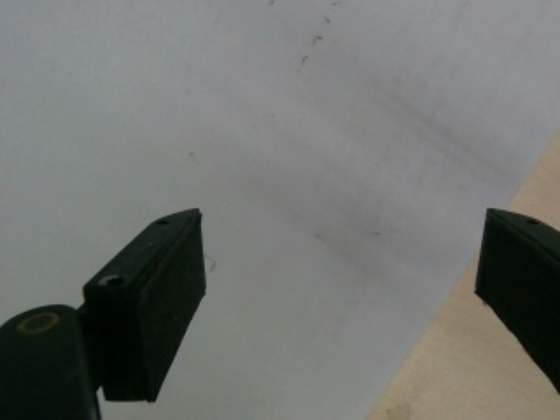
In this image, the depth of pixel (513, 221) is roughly 0.09 meters.
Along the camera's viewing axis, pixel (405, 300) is 0.18 meters out.
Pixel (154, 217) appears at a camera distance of 0.19 meters.
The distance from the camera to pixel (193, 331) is 0.19 meters.
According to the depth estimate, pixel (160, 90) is 0.18 meters from the camera.
